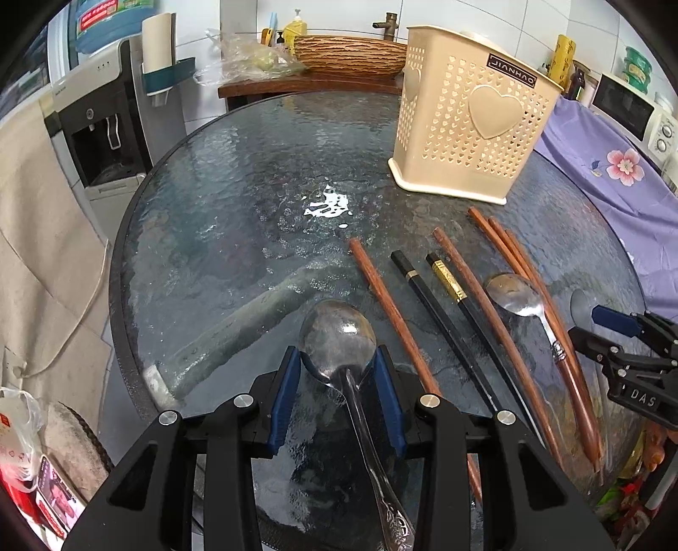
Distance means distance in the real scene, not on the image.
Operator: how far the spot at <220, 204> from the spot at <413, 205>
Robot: ~16.9 centimeters
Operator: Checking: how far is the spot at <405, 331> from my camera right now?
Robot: ~13.8 centimeters
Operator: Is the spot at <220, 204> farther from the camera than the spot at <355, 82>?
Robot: no
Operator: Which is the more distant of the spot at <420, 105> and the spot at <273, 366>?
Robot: the spot at <420, 105>
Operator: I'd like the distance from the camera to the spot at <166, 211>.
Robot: ~19.5 centimeters
